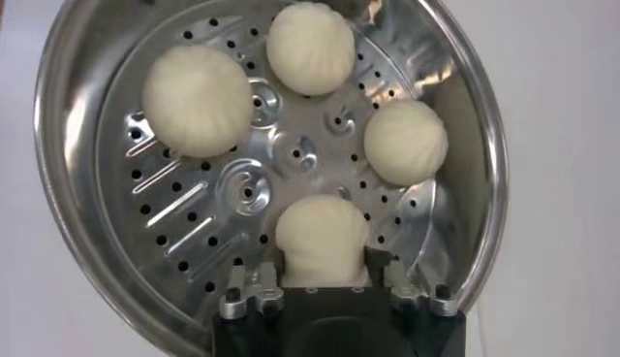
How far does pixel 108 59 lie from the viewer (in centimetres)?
21.0

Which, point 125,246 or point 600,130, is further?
point 600,130

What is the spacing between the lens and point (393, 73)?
0.306 meters

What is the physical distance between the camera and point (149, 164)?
0.729ft

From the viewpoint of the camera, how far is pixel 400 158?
25.6cm

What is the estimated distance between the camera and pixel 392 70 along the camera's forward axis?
0.306 m

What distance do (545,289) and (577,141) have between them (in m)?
0.189

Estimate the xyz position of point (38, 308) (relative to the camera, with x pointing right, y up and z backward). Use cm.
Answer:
(-19.4, -8.8, -22.4)

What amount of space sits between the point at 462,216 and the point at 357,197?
86 millimetres

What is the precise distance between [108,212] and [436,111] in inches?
10.57

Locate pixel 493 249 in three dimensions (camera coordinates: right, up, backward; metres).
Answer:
(0.126, -0.045, -0.220)

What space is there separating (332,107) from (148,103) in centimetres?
14.7

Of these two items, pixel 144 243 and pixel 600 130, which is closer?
pixel 144 243

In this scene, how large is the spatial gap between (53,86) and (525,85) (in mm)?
491

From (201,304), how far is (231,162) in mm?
103

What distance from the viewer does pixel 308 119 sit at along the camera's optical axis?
27.3cm

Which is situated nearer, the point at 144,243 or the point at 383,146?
the point at 144,243

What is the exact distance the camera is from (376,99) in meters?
0.297

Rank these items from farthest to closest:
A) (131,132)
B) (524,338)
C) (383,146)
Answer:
(524,338), (383,146), (131,132)

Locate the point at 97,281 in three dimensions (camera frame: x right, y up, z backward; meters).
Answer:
(-0.097, -0.044, -0.143)

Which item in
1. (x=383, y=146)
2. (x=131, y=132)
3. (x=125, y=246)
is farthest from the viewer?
(x=383, y=146)

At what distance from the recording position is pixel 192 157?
0.234 meters

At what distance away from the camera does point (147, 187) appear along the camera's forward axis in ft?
0.716
